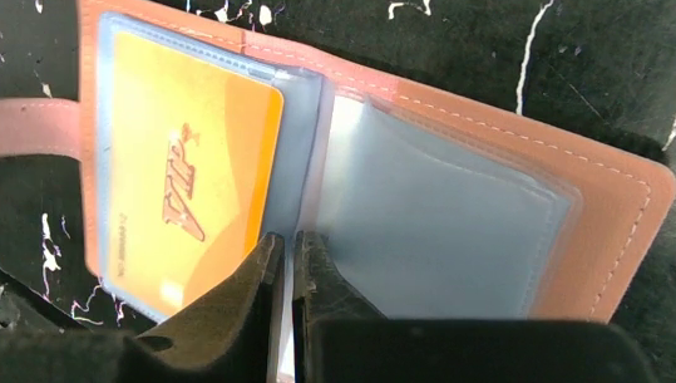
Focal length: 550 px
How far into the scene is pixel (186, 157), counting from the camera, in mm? 149 mm
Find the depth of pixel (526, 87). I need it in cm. 11.6 cm
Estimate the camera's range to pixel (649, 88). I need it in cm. 10.6 cm
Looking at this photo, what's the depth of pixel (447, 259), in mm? 125 mm
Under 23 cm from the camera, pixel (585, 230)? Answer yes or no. Yes
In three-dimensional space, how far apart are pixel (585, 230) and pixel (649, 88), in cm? 3.0 cm
